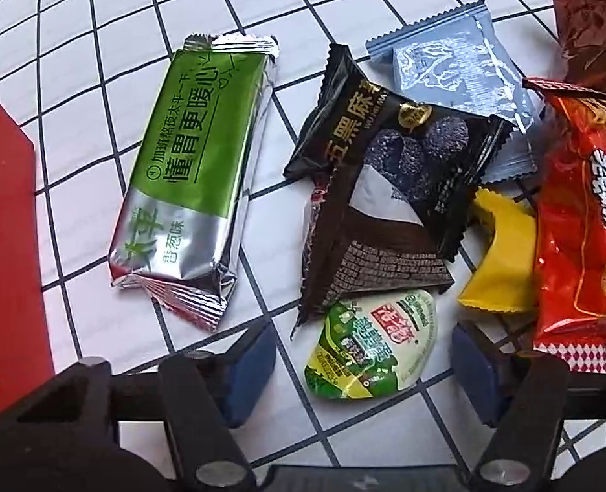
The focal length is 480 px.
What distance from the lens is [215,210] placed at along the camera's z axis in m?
0.169

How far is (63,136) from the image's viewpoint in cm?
21.3

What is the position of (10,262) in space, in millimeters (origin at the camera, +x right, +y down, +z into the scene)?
(-115, 8, 164)

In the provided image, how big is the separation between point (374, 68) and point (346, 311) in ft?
0.386

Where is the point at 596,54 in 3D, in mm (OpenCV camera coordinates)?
(122, -80, 165)

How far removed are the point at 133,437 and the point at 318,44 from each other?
0.190 metres

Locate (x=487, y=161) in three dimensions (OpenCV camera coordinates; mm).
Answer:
(65, -30, 163)

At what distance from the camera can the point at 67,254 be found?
19.0 cm

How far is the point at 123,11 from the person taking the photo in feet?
0.799

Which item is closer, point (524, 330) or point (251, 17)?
point (524, 330)

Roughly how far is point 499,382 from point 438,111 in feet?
0.324

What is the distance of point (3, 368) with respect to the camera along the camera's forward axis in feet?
0.454

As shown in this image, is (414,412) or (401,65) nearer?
(414,412)

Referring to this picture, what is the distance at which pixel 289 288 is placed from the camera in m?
0.178

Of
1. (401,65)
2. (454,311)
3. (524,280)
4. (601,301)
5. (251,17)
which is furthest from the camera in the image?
(251,17)

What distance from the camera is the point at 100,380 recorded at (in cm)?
9.2

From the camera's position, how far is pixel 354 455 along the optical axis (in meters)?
0.154

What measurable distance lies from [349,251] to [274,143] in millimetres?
76

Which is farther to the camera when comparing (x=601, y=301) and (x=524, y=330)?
(x=524, y=330)

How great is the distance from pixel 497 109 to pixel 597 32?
0.063m

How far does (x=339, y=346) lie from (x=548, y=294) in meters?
0.067

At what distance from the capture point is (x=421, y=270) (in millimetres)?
154

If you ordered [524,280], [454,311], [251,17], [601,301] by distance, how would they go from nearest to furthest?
[601,301] < [524,280] < [454,311] < [251,17]
